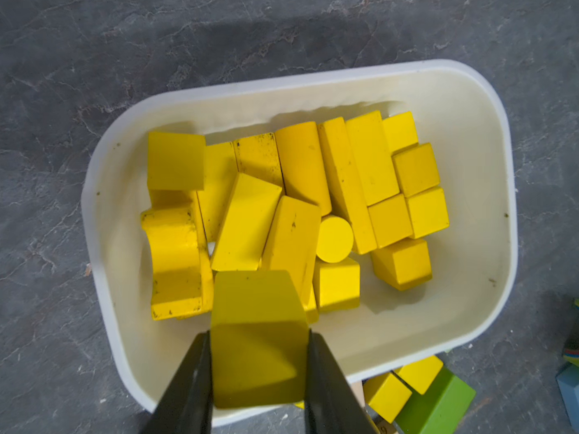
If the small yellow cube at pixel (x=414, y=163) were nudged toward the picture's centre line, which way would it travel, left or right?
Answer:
left
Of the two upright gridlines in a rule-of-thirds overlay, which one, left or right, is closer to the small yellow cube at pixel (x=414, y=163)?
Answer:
right
